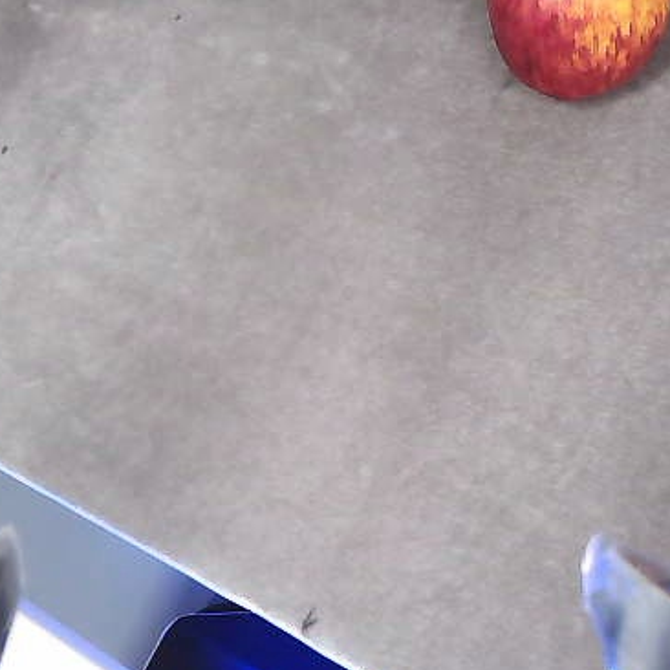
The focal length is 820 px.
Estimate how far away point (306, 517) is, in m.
0.345
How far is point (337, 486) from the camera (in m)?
0.344
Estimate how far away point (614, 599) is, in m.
0.124
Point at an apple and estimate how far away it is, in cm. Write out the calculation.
Position in the image: (583, 24)
Opposite edges: (493, 32), (665, 32)
Span in the image = 665 - 493 = 172 px
Real span ≈ 6.5 cm
Distance = focal length · real span / span in the image = 820 · 6.5 / 172 = 31.0 cm
